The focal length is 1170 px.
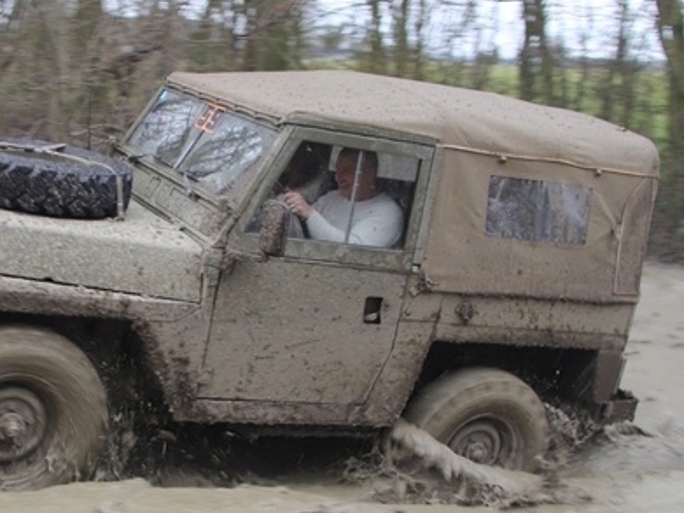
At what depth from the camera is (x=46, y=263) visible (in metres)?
4.47

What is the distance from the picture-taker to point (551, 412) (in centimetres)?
609

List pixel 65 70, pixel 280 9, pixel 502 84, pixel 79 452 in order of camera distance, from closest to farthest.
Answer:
pixel 79 452
pixel 65 70
pixel 280 9
pixel 502 84

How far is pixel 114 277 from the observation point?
4584 mm

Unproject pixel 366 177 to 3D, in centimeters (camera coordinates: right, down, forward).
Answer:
(10, -34, 515)

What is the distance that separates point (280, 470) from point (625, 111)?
23.0 feet

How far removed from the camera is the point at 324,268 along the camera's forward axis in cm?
503

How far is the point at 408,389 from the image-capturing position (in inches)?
215

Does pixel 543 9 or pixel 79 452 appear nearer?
pixel 79 452

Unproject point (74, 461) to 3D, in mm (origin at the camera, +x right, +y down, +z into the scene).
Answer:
(-1066, 817, 4560)

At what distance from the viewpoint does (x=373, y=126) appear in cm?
511

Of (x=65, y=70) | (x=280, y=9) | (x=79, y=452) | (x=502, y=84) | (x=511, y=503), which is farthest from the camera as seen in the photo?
(x=502, y=84)

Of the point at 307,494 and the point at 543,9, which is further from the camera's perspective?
the point at 543,9

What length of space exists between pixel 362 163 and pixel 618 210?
1474 mm

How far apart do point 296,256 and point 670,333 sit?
15.3ft

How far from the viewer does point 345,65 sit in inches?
430

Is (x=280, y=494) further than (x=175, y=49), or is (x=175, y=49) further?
(x=175, y=49)

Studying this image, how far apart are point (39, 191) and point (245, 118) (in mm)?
1023

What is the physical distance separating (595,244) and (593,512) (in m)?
1.28

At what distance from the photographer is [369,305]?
17.0 ft

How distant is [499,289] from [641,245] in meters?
0.93

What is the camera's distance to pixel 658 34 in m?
11.4

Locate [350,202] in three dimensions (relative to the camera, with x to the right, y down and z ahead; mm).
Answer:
(35, -236, 5125)
